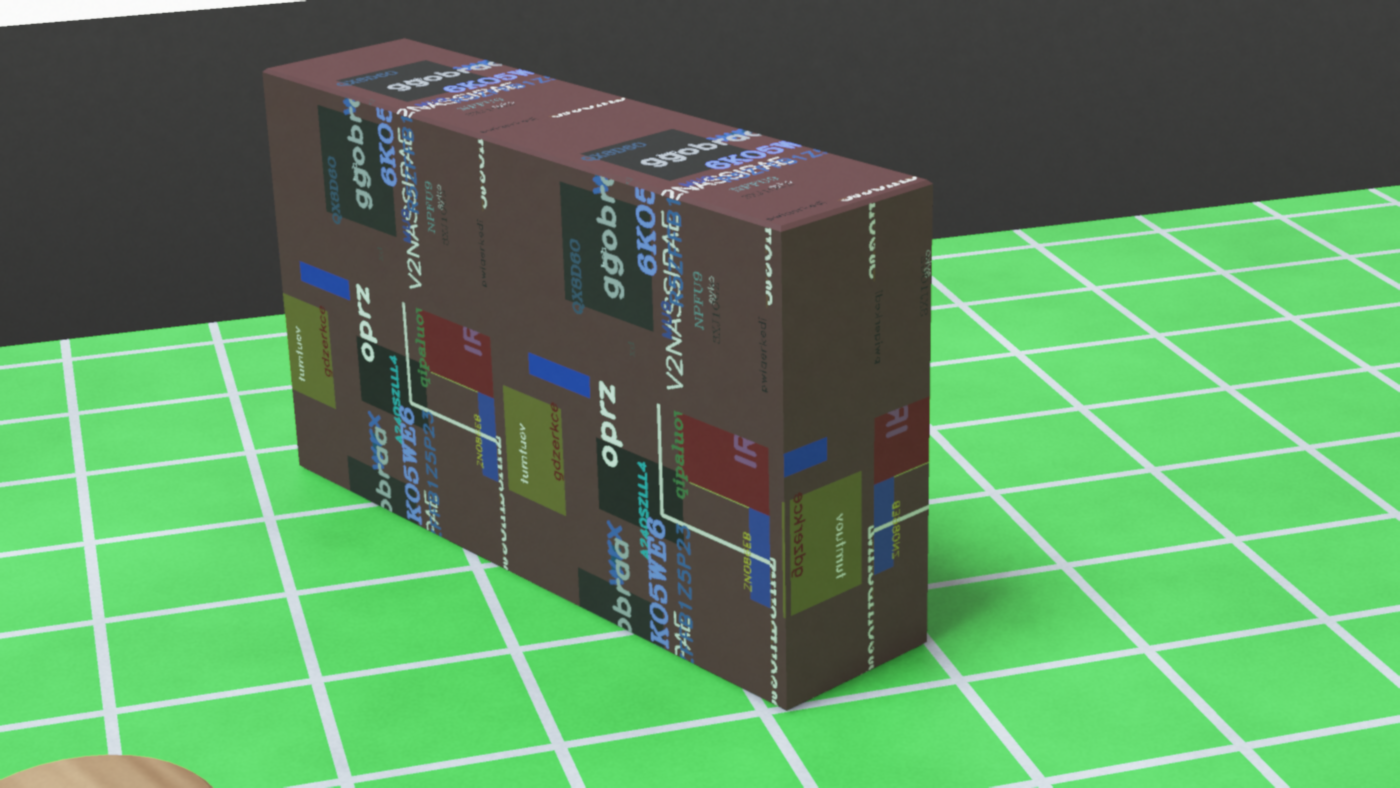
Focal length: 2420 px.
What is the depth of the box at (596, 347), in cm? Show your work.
Real size ≈ 10.4 cm
Edge pixels: (533, 583), (661, 108)
Apparent size = sqrt((661 - 533)^2 + (583 - 108)^2) = 492 px
Depth = focal length * real size / apparent size = 2420 * 10.4 / 492 = 51.2 cm
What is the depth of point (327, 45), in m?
4.41
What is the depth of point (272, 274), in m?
3.23
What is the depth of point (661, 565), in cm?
47.7
